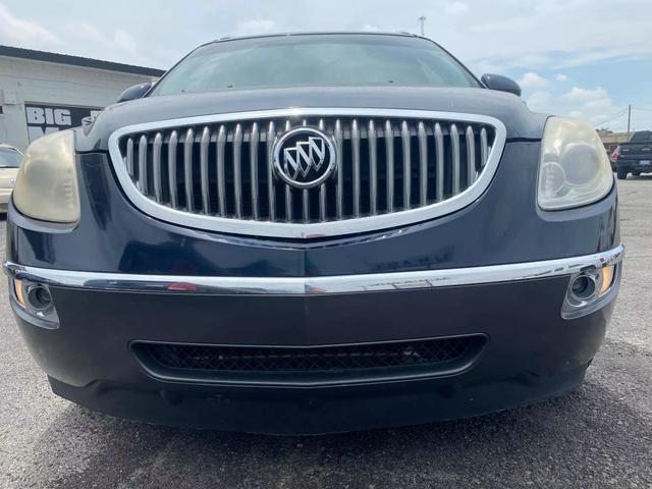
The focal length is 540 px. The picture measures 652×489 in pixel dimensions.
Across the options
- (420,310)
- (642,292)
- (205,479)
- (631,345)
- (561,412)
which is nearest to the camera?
(420,310)

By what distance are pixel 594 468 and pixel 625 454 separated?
0.15 m

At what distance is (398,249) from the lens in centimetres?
143

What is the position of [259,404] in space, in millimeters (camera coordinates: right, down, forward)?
(-190, 457, 1529)

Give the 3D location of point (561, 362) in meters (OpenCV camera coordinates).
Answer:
(0.69, 0.34, 1.57)

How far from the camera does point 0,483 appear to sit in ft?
5.70

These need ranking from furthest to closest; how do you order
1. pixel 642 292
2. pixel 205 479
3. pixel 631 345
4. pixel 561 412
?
pixel 642 292
pixel 631 345
pixel 561 412
pixel 205 479

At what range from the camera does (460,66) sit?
2807 mm

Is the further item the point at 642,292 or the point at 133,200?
the point at 642,292

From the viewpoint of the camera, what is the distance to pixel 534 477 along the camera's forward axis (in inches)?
65.9

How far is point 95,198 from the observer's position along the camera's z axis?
153 cm

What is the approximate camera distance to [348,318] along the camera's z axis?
1402mm

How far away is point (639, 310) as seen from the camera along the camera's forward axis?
3373mm

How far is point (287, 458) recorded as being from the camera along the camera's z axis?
1.82 meters

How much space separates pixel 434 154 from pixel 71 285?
1.08 meters

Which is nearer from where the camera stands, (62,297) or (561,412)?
(62,297)

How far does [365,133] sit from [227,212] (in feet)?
1.47

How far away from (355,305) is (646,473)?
1.11m

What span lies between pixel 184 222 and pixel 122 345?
0.39 m

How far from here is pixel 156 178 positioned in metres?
1.53

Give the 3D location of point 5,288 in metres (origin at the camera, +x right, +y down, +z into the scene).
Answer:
(-2.62, 0.36, 4.39)

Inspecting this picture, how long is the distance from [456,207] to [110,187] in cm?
98

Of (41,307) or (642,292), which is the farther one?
(642,292)
